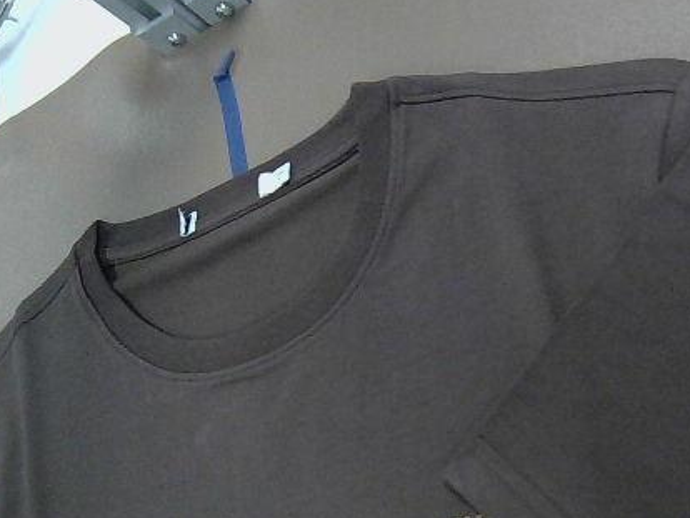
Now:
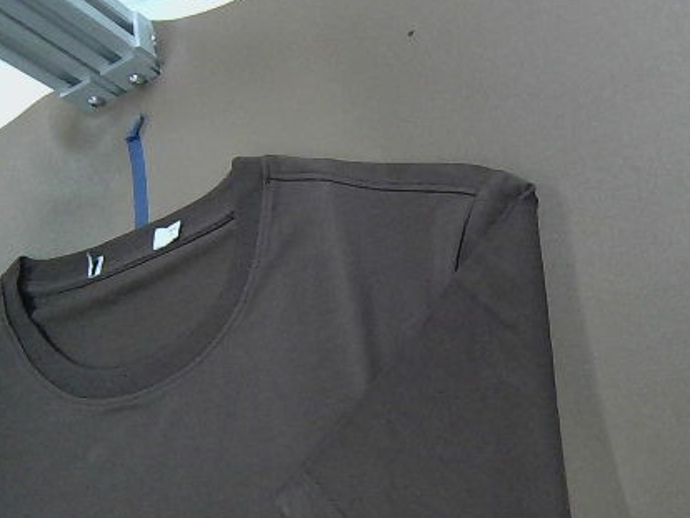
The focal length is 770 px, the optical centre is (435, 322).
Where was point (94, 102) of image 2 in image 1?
[174, 40]
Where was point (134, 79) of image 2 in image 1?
[221, 9]
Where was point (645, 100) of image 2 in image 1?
out of view
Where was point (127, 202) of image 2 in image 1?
[219, 150]
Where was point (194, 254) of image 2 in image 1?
[309, 197]
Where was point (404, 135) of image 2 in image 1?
[563, 38]
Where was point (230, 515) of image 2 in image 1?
[384, 495]
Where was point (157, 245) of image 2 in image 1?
[263, 193]
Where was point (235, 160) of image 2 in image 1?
[355, 86]
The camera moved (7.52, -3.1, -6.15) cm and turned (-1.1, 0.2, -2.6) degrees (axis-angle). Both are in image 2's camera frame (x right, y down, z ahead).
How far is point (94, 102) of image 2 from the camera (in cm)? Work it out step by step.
In image 1: (174, 40)
Lens distortion: small
Without the rotation = (174, 40) rotated by (1.1, -0.2, 2.6) degrees = (183, 11)
Parallax in y = 11 - 102 = -91 px
Pixels from centre = 11 - 322 = -311 px
Depth = (focal length * move down - pixels from centre * move ahead) / parallax = (770 * (-3.1) - (-311) * (-6.15)) / (-91) = (-2387 - 1912.65) / (-91) = -4299.65 / (-91) = 47.2 cm
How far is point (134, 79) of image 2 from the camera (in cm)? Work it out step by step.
In image 1: (221, 9)
Lens distortion: small
Without the rotation = (221, 9) rotated by (1.1, -0.2, 2.6) degrees = (231, -18)
Parallax in x = 231 - 134 = 97 px
Pixels from centre = 231 - 435 = -204 px
Depth = (focal length * move right - pixels from centre * move ahead) / parallax = (770 * 7.52 - (-204) * (-6.15)) / 97 = (5790.4 - 1254.6) / 97 = 4535.8 / 97 = 46.8 cm
